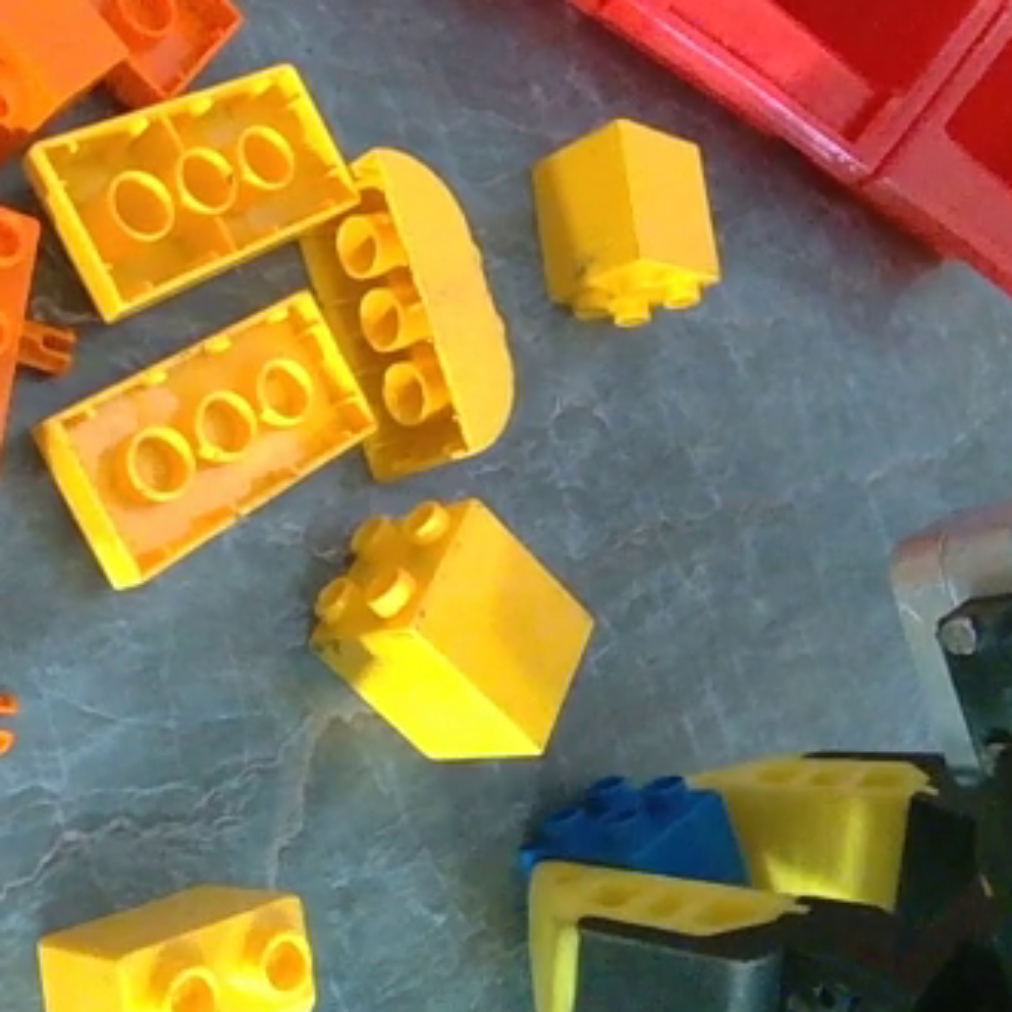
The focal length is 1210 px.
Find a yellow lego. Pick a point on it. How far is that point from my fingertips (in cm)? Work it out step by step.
Where the fingertips would meet: pixel (385, 808), depth ≈ 9.4 cm
Yellow lego: pixel (172, 992), depth ≈ 16.9 cm
Ahead = object depth - fingertip depth = 16.9 - 9.4 = 7.5 cm
Right of the fingertips ≈ -2.9 cm
Down from the fingertips ≈ 5.4 cm
Total distance = √(ahead² + right² + down²) = √(7.5² + (-2.9)² + 5.4²) = 9.7 cm
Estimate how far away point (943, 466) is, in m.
0.420
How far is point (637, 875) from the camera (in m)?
0.230
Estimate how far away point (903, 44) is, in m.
0.370
